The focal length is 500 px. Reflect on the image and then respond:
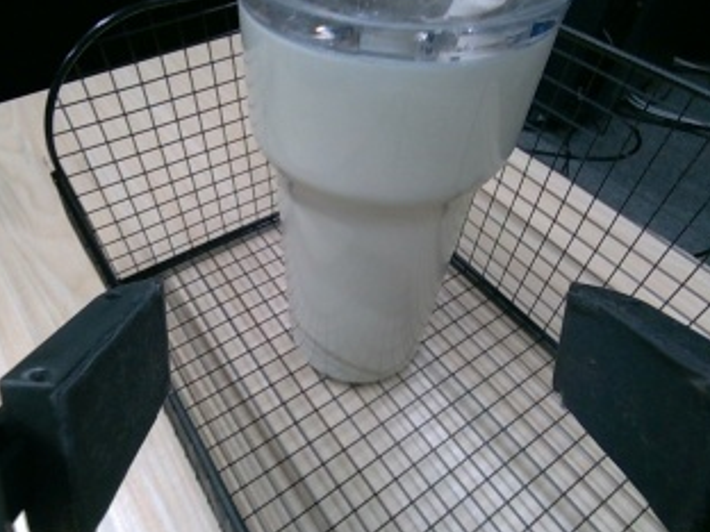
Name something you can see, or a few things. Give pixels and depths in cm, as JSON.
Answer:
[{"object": "tumbler", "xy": [367, 201], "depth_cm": 15.9}]

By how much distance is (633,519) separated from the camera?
246 millimetres

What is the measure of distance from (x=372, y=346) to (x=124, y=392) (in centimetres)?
17.5

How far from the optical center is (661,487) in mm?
74

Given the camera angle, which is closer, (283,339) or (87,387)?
(87,387)

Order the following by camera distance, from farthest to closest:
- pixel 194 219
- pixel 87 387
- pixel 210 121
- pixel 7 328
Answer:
pixel 210 121
pixel 194 219
pixel 7 328
pixel 87 387

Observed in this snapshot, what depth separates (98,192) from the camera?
14.71 inches

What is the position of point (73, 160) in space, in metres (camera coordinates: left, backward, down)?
(0.237, -0.397, -0.089)

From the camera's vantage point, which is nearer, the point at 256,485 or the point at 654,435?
the point at 654,435

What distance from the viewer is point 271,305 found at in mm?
313

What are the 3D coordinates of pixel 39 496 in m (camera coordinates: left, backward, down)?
(0.041, -0.061, 0.030)

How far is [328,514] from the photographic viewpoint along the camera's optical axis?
23.5cm

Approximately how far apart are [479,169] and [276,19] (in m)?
0.08

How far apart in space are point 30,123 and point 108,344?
46.2 cm

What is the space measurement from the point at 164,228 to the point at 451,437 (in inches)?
9.37

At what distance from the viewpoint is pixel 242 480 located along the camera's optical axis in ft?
0.79

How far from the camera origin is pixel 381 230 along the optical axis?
17.6cm

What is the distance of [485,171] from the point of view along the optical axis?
16.5cm
